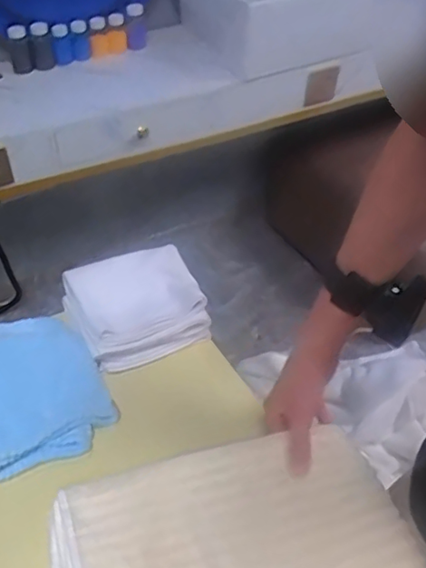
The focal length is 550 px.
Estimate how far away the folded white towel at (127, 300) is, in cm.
77.3
